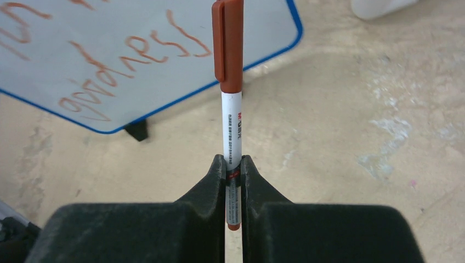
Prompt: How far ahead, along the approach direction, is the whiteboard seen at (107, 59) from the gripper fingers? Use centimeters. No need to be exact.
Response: Roughly 13 centimeters.

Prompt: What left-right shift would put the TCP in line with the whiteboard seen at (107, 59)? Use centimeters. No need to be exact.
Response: Roughly 12 centimeters left.

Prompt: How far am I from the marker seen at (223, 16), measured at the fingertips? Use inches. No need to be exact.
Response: Around 4 inches, I'd say.

